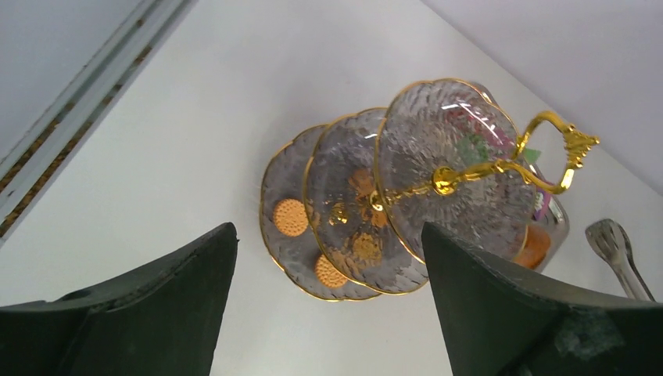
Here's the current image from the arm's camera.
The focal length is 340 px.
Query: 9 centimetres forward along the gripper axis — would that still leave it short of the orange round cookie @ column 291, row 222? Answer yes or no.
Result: yes
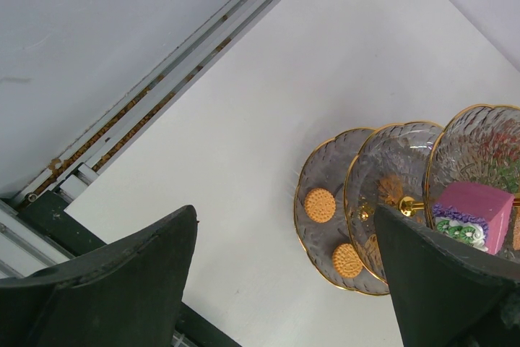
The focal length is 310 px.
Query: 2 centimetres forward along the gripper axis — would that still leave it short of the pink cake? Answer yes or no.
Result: yes
